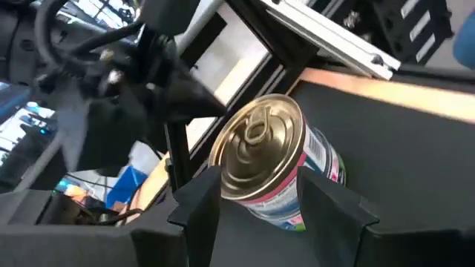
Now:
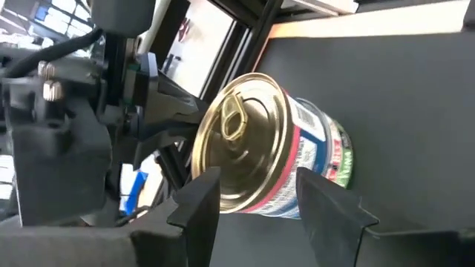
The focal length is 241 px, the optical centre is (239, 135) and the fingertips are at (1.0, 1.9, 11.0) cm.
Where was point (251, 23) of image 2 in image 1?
[287, 61]
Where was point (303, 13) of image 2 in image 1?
[338, 66]
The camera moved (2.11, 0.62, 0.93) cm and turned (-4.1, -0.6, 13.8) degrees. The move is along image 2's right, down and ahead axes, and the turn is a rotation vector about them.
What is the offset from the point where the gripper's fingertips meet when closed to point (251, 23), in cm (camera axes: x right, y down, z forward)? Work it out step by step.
Same point in image 1: (287, 61)
Lens distortion: small
Corrected for the turn = (287, 61) rotated by (4.1, 0.6, -13.8) degrees = (269, 32)
Disparity in x = 269 - 251 = 18 px
Pixels from centre = 269 - 239 = 30 px
Depth = (focal length × move right - pixels from centre × move ahead) / disparity = (241 × 2.11 - 30 × 0.93) / 18 = (508.51 - 27.9) / 18 = 480.61 / 18 = 26.7 cm
Right of the camera = (x - centre x) × depth / focal length = (251 - 239) × 26.7 / 241 = 1.3 cm
Down from the camera = (y - centre y) × depth / focal length = (23 - 135) × 26.7 / 241 = -12.4 cm
Offset = (right, down, depth) - fingertips = (1.3, -12.4, 26.7) - (1.0, 1.9, 11.0) = (0.3, -14.3, 15.7) cm
Would closing now pinch that exact spot? no
